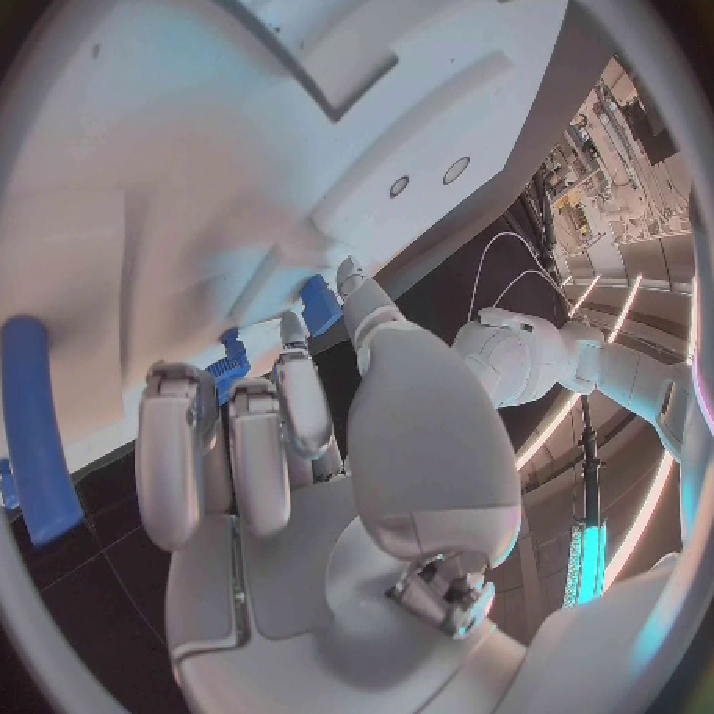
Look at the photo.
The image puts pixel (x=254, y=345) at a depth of 18 cm.
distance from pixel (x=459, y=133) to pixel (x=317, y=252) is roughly 9 cm
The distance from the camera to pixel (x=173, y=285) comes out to 6 cm.
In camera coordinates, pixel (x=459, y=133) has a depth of 8 cm.
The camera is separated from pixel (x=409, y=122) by 6 cm.
